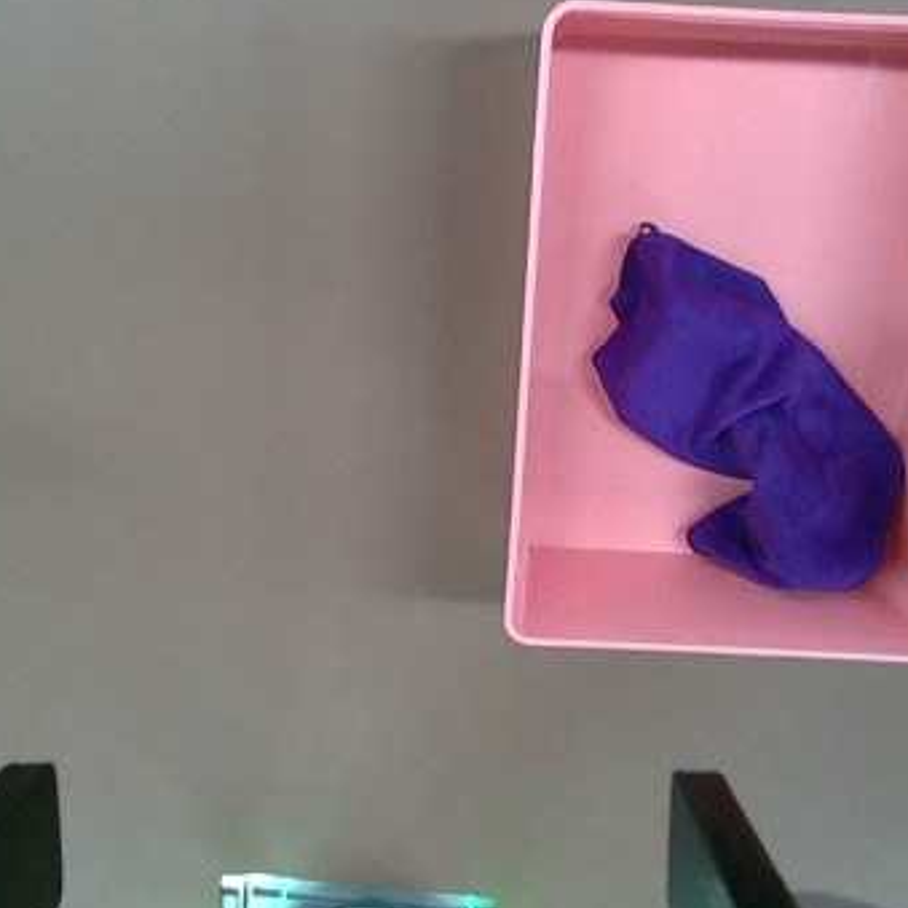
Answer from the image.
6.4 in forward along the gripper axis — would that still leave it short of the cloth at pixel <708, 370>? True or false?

true

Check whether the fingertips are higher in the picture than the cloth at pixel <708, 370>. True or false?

false

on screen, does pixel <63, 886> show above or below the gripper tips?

below

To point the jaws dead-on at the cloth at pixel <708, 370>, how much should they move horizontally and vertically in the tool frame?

right by 6.2 in, up by 1.4 in

